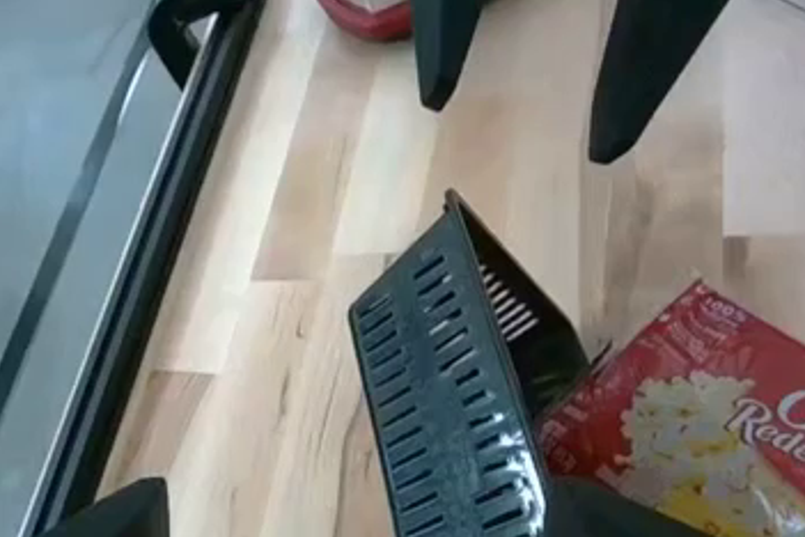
To center on the red food packet at (723, 423), the arm must translate right.
To center on the black basket at (466, 345), the arm must translate right.
